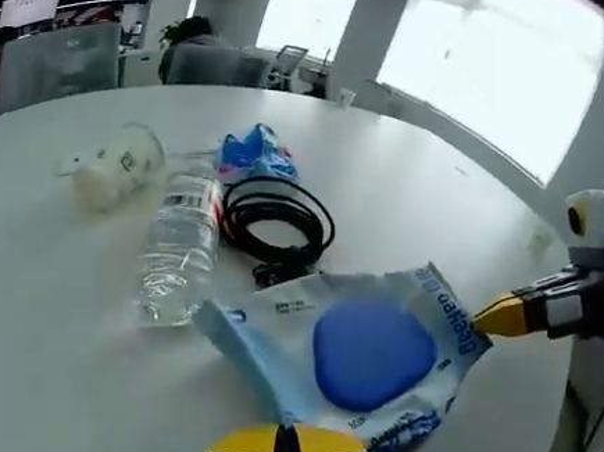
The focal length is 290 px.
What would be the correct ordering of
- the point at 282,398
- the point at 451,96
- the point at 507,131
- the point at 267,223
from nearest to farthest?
1. the point at 282,398
2. the point at 267,223
3. the point at 507,131
4. the point at 451,96

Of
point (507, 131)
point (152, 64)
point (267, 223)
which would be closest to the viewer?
point (267, 223)

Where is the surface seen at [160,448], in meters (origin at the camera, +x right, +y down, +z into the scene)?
(-0.077, 0.113, 0.109)

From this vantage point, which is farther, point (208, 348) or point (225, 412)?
point (208, 348)

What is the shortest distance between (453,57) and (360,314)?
112.24 inches

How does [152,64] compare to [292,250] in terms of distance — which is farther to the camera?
[152,64]

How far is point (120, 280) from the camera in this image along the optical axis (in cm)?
19.4

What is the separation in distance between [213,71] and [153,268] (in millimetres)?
1170

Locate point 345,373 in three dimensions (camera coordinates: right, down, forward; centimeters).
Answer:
(2.3, 7.8, 14.2)

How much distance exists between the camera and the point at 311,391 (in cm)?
13.0

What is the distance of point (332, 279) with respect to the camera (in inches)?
8.08

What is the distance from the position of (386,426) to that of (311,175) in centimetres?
36.3

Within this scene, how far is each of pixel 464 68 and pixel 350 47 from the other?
1.439 metres

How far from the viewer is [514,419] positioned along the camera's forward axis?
17.5 centimetres

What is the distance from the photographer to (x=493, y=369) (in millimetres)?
221

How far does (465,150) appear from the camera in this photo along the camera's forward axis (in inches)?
82.59

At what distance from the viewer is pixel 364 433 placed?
116 mm

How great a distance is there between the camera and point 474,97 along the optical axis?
6.664 ft

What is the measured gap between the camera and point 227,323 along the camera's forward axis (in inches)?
5.25

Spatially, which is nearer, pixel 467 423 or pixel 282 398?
pixel 282 398

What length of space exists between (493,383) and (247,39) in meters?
5.523

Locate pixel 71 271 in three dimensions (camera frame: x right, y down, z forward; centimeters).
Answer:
(-18.7, 2.5, 18.5)

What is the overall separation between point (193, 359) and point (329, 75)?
1386mm
